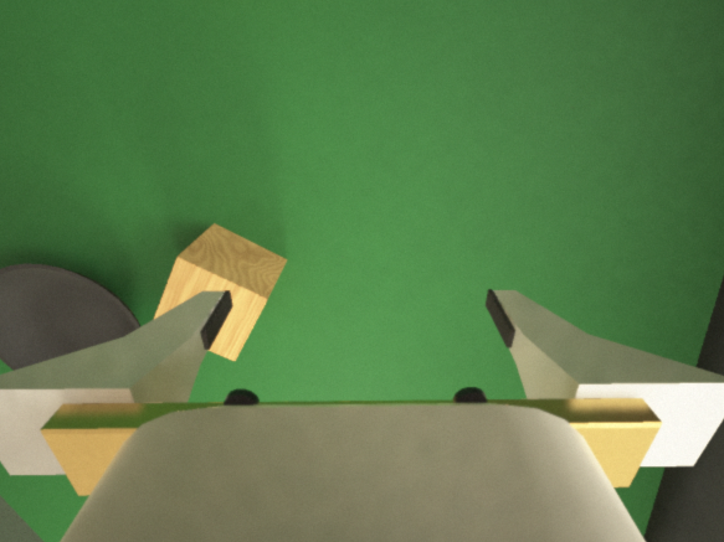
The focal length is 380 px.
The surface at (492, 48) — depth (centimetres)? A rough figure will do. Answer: 18 cm
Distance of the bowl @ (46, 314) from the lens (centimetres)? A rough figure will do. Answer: 26 cm
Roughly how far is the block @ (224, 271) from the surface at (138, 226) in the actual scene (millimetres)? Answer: 79 mm
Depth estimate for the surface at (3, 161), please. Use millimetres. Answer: 220 mm
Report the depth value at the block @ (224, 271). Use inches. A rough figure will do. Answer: 8 in
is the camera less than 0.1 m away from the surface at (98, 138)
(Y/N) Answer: N
